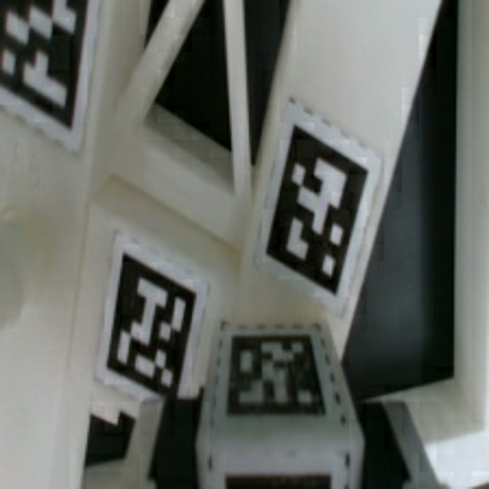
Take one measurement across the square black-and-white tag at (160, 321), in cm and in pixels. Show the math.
Actual span ~ 2.5 cm
Opposite edges: (104, 313), (199, 327)
Span in the image = sqrt((199 - 104)**2 + (327 - 313)**2) = 96 px
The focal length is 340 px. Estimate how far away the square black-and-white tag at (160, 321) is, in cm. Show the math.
Depth = focal length * actual span / span in the image = 340 * 2.5 / 96 = 8.9 cm
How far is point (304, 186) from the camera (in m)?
0.085
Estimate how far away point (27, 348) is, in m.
0.092
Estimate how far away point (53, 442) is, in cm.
9.8
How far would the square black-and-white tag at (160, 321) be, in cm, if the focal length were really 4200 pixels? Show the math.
Depth = focal length * actual span / span in the image = 4200 * 2.5 / 96 = 109.4 cm
